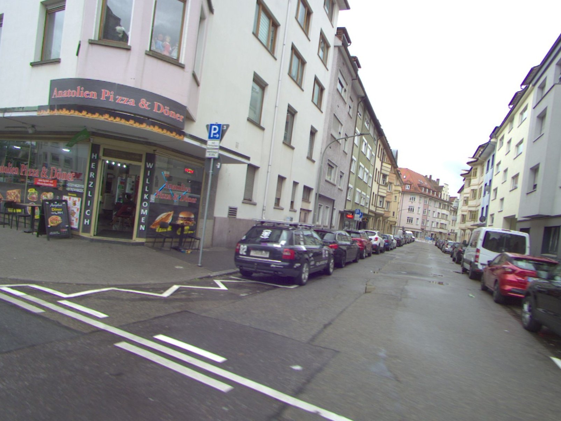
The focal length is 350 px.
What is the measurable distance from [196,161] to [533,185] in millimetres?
21771

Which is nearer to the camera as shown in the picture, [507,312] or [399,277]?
[507,312]

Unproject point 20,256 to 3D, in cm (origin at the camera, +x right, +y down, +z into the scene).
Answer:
(-550, 94, 740)

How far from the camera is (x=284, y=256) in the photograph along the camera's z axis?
8.22m

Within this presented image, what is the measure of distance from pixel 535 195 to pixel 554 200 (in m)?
1.48

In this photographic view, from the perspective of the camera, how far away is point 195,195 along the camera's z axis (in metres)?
12.1

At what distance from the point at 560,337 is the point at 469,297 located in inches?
137

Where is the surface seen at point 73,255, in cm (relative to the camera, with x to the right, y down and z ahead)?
(-477, 100, 806)

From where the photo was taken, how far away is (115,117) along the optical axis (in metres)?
7.96

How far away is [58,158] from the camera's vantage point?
14.8m

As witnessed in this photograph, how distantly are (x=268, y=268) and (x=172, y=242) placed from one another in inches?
159

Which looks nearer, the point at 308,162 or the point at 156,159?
the point at 156,159

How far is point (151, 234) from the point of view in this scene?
10.2 m

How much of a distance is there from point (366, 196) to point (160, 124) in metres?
34.5

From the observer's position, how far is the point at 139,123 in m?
8.17

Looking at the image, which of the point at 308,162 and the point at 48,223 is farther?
the point at 308,162

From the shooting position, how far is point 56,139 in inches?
412

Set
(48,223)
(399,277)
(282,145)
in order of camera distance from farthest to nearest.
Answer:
1. (282,145)
2. (399,277)
3. (48,223)

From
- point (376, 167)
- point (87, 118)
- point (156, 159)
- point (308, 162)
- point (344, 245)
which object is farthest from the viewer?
point (376, 167)

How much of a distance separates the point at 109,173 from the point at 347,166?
68.4 feet

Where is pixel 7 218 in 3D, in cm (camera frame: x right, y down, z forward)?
(-894, 26, 1152)

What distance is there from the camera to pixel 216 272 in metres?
8.96

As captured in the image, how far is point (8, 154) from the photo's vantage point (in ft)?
44.8
